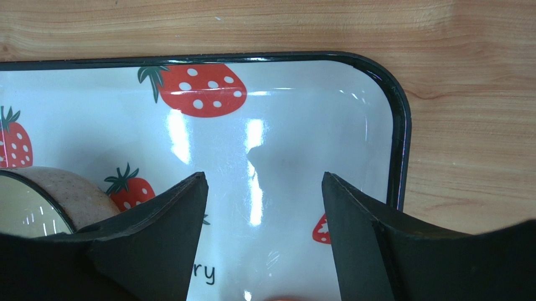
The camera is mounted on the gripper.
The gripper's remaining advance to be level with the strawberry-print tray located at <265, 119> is 0.049m.
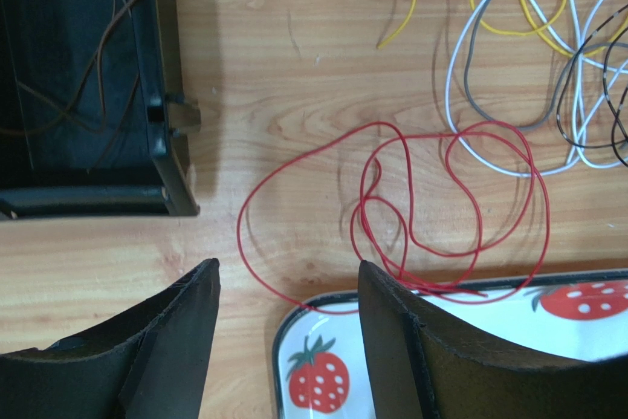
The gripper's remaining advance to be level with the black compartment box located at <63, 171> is 0.100m.
